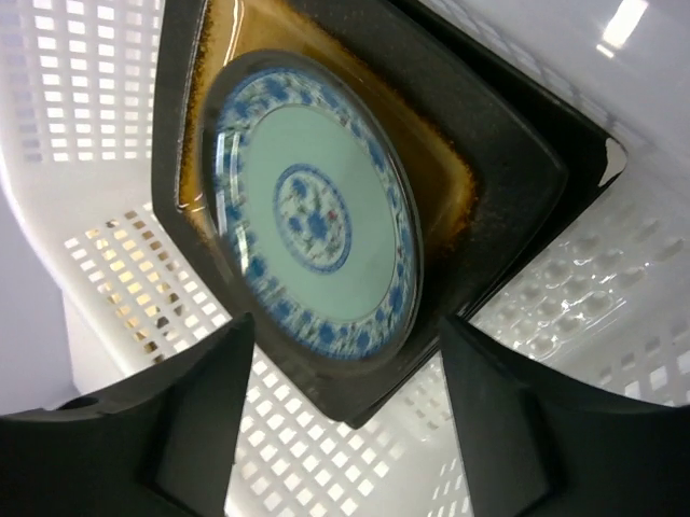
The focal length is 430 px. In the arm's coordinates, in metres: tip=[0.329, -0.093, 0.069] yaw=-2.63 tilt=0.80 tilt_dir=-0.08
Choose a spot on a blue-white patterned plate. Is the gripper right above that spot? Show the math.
Blue-white patterned plate: pixel (307, 210)
Where the gripper would land: (399, 291)
Gap right in the image: about -0.057 m
Gap up in the image: about 0.022 m
Image right, in the arm's axes = (cos(yaw), sin(yaw)) = (cos(-2.63), sin(-2.63)) = (-0.872, -0.490)
Image up, in the arm's axes = (-sin(yaw), cos(yaw)) = (0.490, -0.872)
Move = gap right * image right + gap up * image up = -0.057 * (-0.872, -0.490) + 0.022 * (0.490, -0.872) = (0.060, 0.009) m
New position = tip + move = (0.329, -0.093) + (0.060, 0.009) = (0.389, -0.084) m
Length of the move = sqrt(0.060^2 + 0.009^2) = 0.061 m
Lined up (within 0.02 m)? 0.061 >= 0.02, so no
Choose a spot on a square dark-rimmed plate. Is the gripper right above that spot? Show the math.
Square dark-rimmed plate: pixel (496, 162)
Where the gripper would land: (399, 291)
Gap right in the image: about 0.031 m
Gap up in the image: about 0.056 m
Image right, in the arm's axes = (cos(yaw), sin(yaw)) = (cos(-2.63), sin(-2.63)) = (-0.872, -0.490)
Image up, in the arm's axes = (-sin(yaw), cos(yaw)) = (0.490, -0.872)
Move = gap right * image right + gap up * image up = 0.031 * (-0.872, -0.490) + 0.056 * (0.490, -0.872) = (0.000, -0.064) m
New position = tip + move = (0.329, -0.093) + (0.000, -0.064) = (0.329, -0.157) m
Length of the move = sqrt(0.000^2 + (-0.064)^2) = 0.064 m
Lined up (within 0.02 m)? 0.064 >= 0.02, so no
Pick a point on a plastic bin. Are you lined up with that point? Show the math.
Plastic bin: pixel (86, 108)
Where the gripper would land: (399, 291)
Gap right in the image: about -0.216 m
Gap up in the image: about 0.063 m
Image right, in the arm's axes = (cos(yaw), sin(yaw)) = (cos(-2.63), sin(-2.63)) = (-0.872, -0.490)
Image up, in the arm's axes = (-sin(yaw), cos(yaw)) = (0.490, -0.872)
Move = gap right * image right + gap up * image up = -0.216 * (-0.872, -0.490) + 0.063 * (0.490, -0.872) = (0.219, 0.051) m
New position = tip + move = (0.329, -0.093) + (0.219, 0.051) = (0.548, -0.042) m
Length of the move = sqrt(0.219^2 + 0.051^2) = 0.225 m
Lined up (within 0.02 m)? 0.225 >= 0.02, so no
